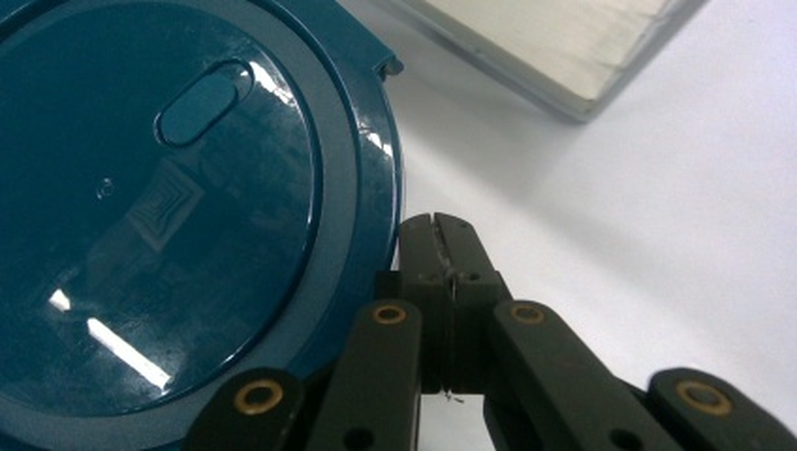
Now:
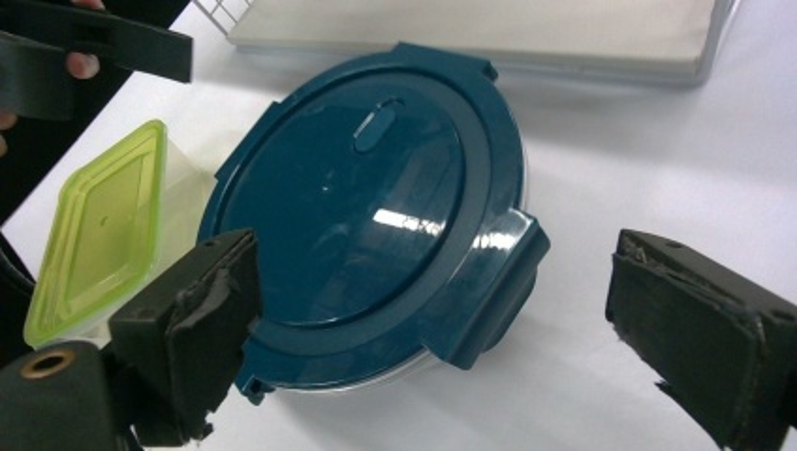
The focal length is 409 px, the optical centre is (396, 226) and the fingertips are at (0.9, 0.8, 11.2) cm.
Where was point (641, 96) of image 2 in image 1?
[527, 112]
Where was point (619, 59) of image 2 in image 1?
[519, 61]
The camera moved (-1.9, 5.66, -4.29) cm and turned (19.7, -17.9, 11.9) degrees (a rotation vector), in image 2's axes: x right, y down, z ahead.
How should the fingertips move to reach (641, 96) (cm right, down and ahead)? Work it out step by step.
In image 1: (527, 112)
Lens distortion: small
With the camera's turn undone = (527, 112) rotated by (-19.7, 17.9, -11.9) degrees = (662, 208)
Shift in y = 208 - 96 = 112 px
Pixels from centre = 208 - 226 = -18 px
Depth = (focal length * move down - pixels from centre * move ahead) / shift = (409 * 5.66 - (-18) * (-4.29)) / 112 = (2314.94 - 77.22) / 112 = 2237.72 / 112 = 20.0 cm
Right of the camera = (x - centre x) * depth / focal length = (641 - 396) * 20.0 / 409 = 12.0 cm
Down from the camera = (y - centre y) * depth / focal length = (96 - 226) * 20.0 / 409 = -6.4 cm
Offset = (right, down, depth) - fingertips = (12.0, -6.4, 20.0) - (0.9, 0.8, 11.2) = (11.1, -7.2, 8.8) cm
Would the fingertips close on that exact spot? no
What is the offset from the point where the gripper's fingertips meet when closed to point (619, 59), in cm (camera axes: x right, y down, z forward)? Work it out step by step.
In image 1: (519, 61)
Lens distortion: small
With the camera's turn undone = (519, 61) rotated by (-19.7, 17.9, -11.9) degrees = (632, 162)
Shift in y = 162 - 59 = 103 px
Pixels from centre = 162 - 226 = -64 px
Depth = (focal length * move down - pixels from centre * move ahead) / shift = (409 * 5.66 - (-64) * (-4.29)) / 103 = (2314.94 - 274.56) / 103 = 2040.38 / 103 = 19.8 cm
Right of the camera ≈ 10.9 cm
Down from the camera ≈ -8.2 cm
Offset = (right, down, depth) - fingertips = (10.9, -8.2, 19.8) - (0.9, 0.8, 11.2) = (10.0, -9.0, 8.6) cm
Would the fingertips close on that exact spot? no
